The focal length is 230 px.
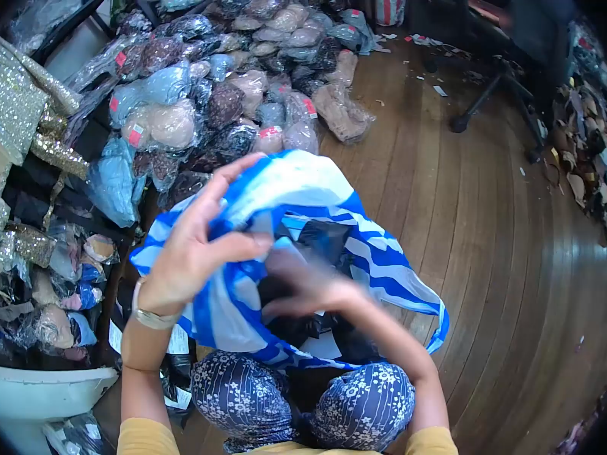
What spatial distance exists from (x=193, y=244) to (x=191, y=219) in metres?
0.018

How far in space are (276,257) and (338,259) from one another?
0.220 metres

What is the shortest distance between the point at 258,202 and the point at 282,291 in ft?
0.663

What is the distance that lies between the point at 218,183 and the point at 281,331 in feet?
1.128

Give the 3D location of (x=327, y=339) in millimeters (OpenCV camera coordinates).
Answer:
(59, 267, 511)

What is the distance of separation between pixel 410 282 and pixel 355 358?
0.765 feet

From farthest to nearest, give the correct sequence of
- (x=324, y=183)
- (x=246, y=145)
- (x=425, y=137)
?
(x=425, y=137)
(x=246, y=145)
(x=324, y=183)

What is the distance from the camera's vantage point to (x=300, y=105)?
69.7 cm

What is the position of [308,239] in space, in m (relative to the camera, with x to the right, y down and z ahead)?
(0.011, 0.025, 0.493)

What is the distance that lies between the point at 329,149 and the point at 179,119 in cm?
48.5

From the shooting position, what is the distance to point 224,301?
171 millimetres

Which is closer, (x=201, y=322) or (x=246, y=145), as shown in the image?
(x=201, y=322)

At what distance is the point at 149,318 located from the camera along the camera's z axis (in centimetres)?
16.5

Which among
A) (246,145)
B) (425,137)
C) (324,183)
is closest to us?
(324,183)

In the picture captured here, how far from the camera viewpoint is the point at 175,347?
56.6 centimetres

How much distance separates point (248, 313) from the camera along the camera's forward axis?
196 mm

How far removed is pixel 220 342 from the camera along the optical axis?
185 millimetres

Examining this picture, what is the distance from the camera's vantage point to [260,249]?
0.515 ft

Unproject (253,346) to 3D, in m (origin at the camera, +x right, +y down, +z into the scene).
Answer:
(-0.052, 0.126, 0.219)

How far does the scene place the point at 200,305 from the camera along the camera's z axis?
0.168m

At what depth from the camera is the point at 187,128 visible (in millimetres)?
463

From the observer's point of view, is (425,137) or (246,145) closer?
(246,145)
